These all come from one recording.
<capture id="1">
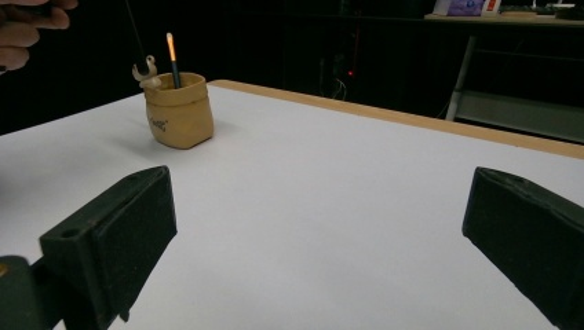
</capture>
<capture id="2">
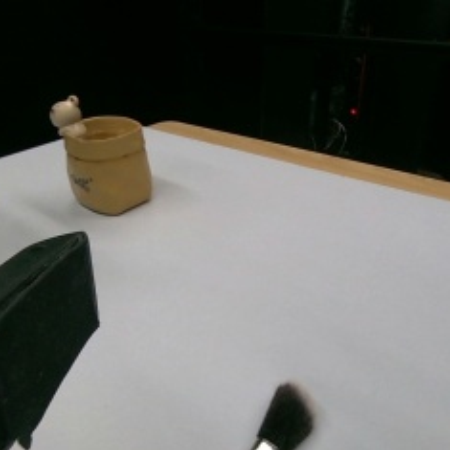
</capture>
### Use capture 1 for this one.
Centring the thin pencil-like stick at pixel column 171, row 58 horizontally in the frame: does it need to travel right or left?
Right

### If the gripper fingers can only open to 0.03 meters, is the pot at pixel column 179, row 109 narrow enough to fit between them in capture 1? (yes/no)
No

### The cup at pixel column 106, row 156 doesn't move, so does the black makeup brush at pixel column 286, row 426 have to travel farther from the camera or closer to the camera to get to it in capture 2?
Farther

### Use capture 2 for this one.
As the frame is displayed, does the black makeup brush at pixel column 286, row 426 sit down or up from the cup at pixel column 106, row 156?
Down

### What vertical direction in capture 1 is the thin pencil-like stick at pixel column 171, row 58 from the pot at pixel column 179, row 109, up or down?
Up

